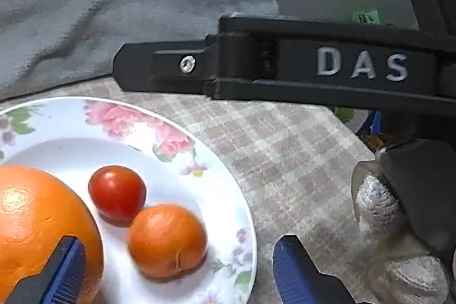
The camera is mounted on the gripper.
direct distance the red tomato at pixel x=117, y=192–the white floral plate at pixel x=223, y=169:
7 cm
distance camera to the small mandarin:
17 cm
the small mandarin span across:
4 cm
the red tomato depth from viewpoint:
19 cm
